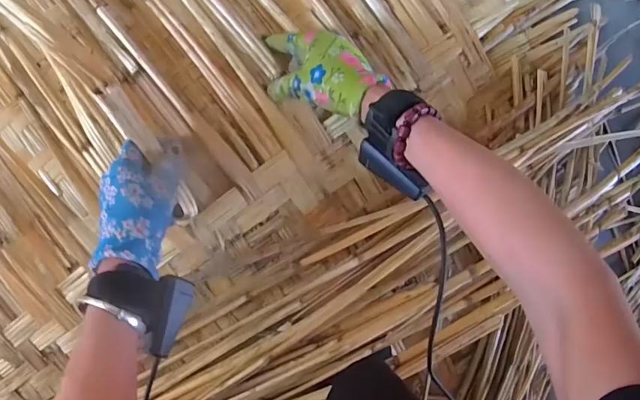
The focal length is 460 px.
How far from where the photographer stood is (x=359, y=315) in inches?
18.33

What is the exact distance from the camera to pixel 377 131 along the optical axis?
1.206 ft

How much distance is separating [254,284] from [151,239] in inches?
6.30

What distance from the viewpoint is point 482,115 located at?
0.515 metres

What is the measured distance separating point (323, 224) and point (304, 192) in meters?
0.039

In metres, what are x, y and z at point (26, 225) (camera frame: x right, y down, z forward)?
(-0.317, 0.018, 0.430)

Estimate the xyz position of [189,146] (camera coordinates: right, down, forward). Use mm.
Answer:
(-126, -55, 444)

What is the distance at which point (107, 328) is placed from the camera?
285 millimetres

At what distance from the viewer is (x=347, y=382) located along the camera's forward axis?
40.7 cm

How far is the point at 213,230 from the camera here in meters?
0.453

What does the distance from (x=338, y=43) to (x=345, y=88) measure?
0.172 ft

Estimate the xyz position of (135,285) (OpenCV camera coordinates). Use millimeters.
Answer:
(-136, 62, 319)

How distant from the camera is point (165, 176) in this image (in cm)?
35.9

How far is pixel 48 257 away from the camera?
439mm

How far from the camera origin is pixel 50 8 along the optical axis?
0.424 m
